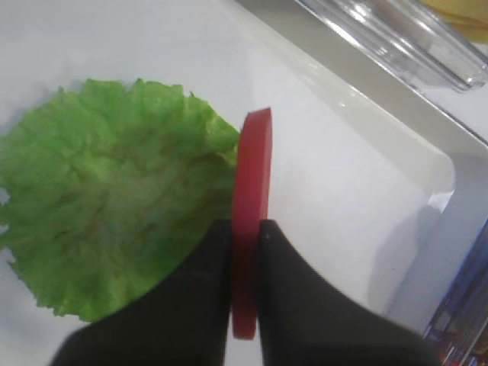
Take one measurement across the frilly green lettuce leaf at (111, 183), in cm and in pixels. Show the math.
Physical size ≈ 11.0 cm
Endpoints: (13, 253), (215, 111)
Size in the image = √((215 - 13)² + (253 - 111)²) = 247 px
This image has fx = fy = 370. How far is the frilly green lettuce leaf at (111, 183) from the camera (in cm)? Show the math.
Depth = focal length × physical size / size in the image = 370 × 11.0 / 247 = 16.5 cm
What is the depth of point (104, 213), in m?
0.171
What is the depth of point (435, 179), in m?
0.239
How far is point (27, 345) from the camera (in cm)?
18.6
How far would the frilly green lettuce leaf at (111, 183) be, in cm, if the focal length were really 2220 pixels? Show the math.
Depth = focal length × physical size / size in the image = 2220 × 11.0 / 247 = 98.9 cm
